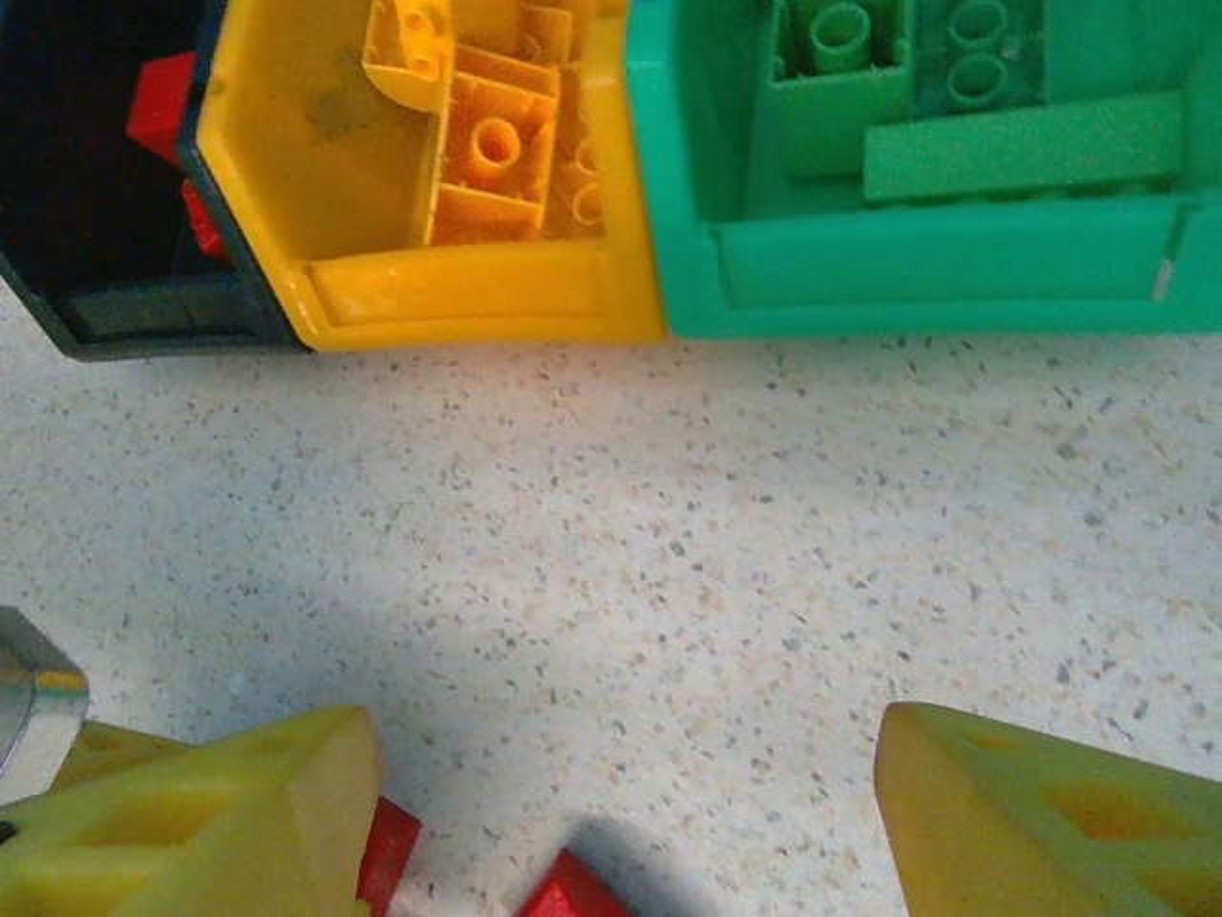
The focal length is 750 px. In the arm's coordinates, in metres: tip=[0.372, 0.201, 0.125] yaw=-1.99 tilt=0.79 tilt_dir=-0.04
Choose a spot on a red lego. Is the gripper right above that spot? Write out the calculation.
Red lego: at (569, 889)
Going straight down, the gripper lands at: (777, 701)
Offset right in the image ~ -0.052 m
Offset up in the image ~ -0.045 m
Image right, in the arm's axes = (cos(yaw), sin(yaw)) = (cos(-1.99), sin(-1.99)) = (-0.407, -0.913)
Image up, in the arm's axes = (-sin(yaw), cos(yaw)) = (0.913, -0.407)
Move = offset right * image right + offset up * image up = -0.052 * (-0.407, -0.913) + (-0.045) * (0.913, -0.407) = (-0.020, 0.066) m
Goal = tip + move = (0.372, 0.201) + (-0.020, 0.066) = (0.352, 0.267) m
Length of the move = sqrt((-0.020)**2 + 0.066**2) = 0.069 m
Lined up (within 0.02 m)? 0.069 >= 0.02, so no
